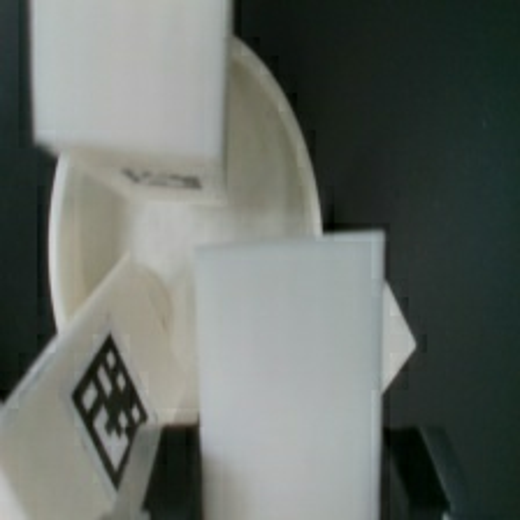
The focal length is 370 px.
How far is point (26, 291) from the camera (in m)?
0.163
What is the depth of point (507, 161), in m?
0.173
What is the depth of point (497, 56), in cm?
16.6
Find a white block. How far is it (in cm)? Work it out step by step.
Position in the image: (133, 91)
Edges: (33, 99), (224, 99)
Apparent span = 224 - 33 = 191 px
True span ≈ 3.6 cm
Depth = focal length · true span / apparent span = 370 · 3.6 / 191 = 7.0 cm
